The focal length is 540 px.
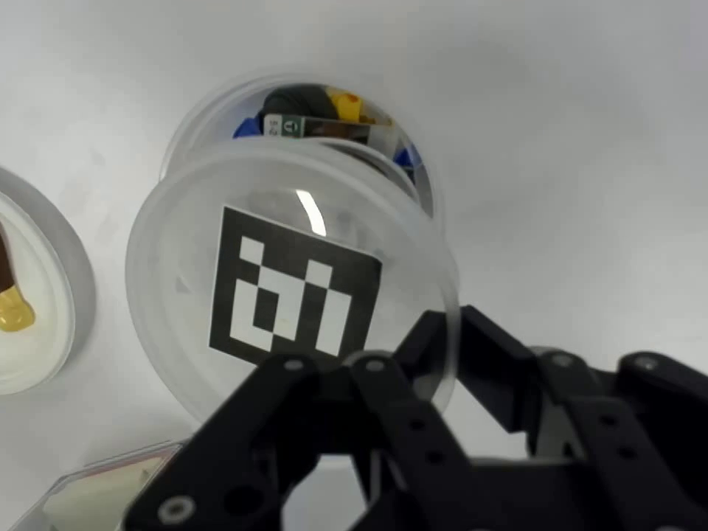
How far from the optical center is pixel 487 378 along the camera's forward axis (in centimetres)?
13.8

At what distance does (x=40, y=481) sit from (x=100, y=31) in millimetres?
318

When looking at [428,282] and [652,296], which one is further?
[652,296]

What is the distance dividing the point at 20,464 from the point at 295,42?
35.4cm

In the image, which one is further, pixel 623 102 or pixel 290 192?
pixel 623 102

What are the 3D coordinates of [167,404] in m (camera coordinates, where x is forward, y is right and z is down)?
(0.353, -0.122, 0.091)

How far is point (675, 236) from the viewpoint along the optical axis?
0.897ft

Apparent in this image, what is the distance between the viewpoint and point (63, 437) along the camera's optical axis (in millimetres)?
375

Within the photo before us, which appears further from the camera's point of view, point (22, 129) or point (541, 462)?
point (22, 129)

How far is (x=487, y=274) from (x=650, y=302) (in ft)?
0.285

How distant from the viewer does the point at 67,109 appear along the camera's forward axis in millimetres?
287

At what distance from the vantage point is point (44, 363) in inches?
13.17

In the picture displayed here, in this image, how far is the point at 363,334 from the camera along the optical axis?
0.627ft

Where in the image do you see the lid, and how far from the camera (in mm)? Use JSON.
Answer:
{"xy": [293, 273], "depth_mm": 186}

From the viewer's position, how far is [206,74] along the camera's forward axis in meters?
0.271

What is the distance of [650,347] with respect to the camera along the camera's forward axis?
0.298m

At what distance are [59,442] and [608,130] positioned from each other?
1.295 ft

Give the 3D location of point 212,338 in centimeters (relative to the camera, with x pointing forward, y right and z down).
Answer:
(20.1, -5.2, 2.7)
